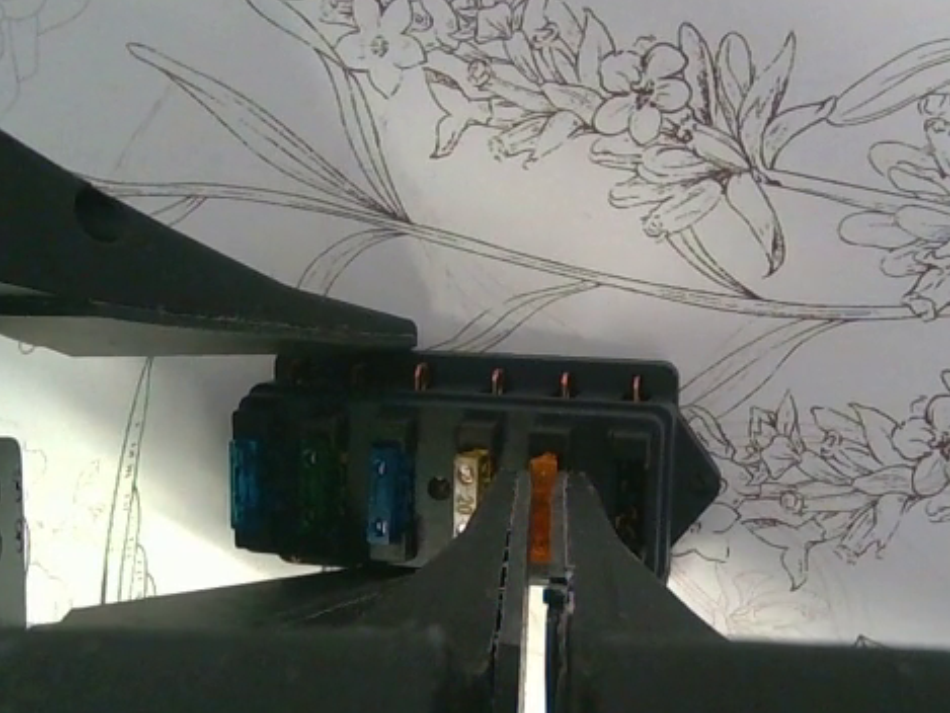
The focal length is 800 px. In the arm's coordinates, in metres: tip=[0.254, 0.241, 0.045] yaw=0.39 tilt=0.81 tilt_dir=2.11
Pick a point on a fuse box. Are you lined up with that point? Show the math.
Fuse box: pixel (452, 462)
Spot straight below the gripper: (551, 458)
Error right in the image: about -0.016 m
Error up in the image: about 0.002 m
Image right, in the arm's axes = (cos(yaw), sin(yaw)) = (cos(0.39), sin(0.39)) = (0.925, 0.380)
Image up, in the arm's axes = (-sin(yaw), cos(yaw)) = (-0.380, 0.925)
Move = error right * image right + error up * image up = -0.016 * (0.925, 0.380) + 0.002 * (-0.380, 0.925) = (-0.016, -0.004) m
New position = tip + move = (0.254, 0.241) + (-0.016, -0.004) = (0.238, 0.237) m
Distance to move = sqrt((-0.016)^2 + (-0.004)^2) = 0.016 m
Lined up (within 0.02 m)? 0.016 < 0.02, so yes
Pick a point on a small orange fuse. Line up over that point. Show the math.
Small orange fuse: pixel (543, 513)
Spot straight below the gripper: (551, 458)
Error right in the image: about 0.009 m
Error up in the image: about 0.001 m
Image right, in the arm's axes = (cos(yaw), sin(yaw)) = (cos(0.39), sin(0.39)) = (0.925, 0.380)
Image up, in the arm's axes = (-sin(yaw), cos(yaw)) = (-0.380, 0.925)
Move = error right * image right + error up * image up = 0.009 * (0.925, 0.380) + 0.001 * (-0.380, 0.925) = (0.008, 0.004) m
New position = tip + move = (0.254, 0.241) + (0.008, 0.004) = (0.262, 0.245) m
Distance to move = sqrt(0.008^2 + 0.004^2) = 0.009 m
Lined up before moving (within 0.02 m)? 0.009 < 0.02, so yes
